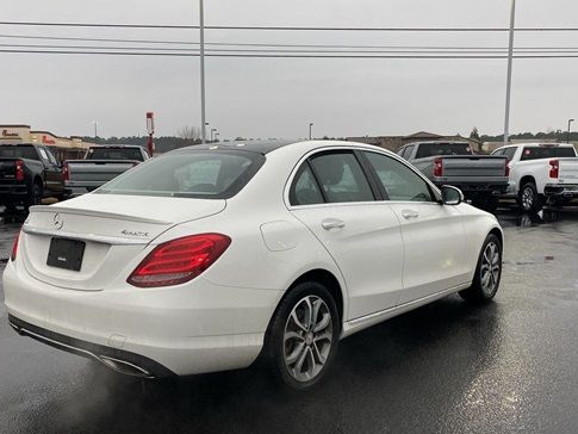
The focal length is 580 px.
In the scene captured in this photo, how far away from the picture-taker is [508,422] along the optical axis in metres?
3.38

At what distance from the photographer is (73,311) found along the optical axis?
3194 mm

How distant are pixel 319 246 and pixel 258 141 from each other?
1.17 m

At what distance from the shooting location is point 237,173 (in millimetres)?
3811

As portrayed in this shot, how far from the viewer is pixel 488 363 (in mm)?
4363

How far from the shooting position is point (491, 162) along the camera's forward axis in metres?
15.1

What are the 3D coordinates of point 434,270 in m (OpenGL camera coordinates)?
(1.25, -0.46, -5.02)

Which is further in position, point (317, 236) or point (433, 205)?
point (433, 205)

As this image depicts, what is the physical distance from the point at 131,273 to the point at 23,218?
1305 cm

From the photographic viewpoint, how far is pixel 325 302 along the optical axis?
3.82 metres

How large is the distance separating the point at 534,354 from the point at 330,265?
1969 mm

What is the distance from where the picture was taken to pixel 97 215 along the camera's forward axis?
10.9 ft

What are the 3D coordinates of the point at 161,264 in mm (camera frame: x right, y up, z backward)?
(-684, -253, -3057)

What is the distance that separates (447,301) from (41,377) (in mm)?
4236

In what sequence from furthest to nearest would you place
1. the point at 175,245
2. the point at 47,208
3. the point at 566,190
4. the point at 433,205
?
the point at 566,190 → the point at 433,205 → the point at 47,208 → the point at 175,245

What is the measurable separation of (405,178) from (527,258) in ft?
16.0

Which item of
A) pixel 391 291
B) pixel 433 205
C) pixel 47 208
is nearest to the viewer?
pixel 47 208

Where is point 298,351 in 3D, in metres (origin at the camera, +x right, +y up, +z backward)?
(0.06, -0.85, -3.65)

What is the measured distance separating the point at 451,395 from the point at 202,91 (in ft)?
66.6

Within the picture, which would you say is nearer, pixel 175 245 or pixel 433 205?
pixel 175 245

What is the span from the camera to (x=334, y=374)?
13.3 ft

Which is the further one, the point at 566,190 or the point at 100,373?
the point at 566,190

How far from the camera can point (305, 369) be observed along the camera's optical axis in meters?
3.74
